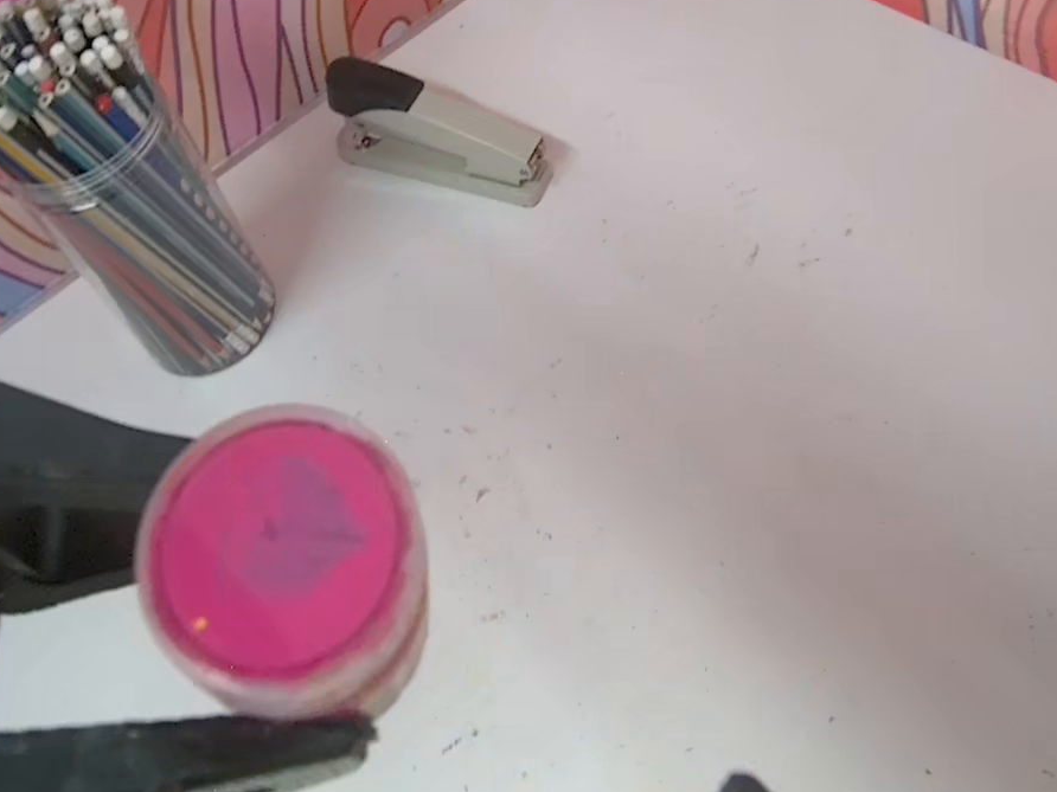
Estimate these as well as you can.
Of the grey stapler and the pink paint jar, which is a longer way from the camera? Answer: grey stapler
The grey stapler: how long in cm? Leave out the unit. Answer: 14.2
Not the length, the width: how wide is the pink paint jar in cm? Leave out the unit. Answer: 3.4
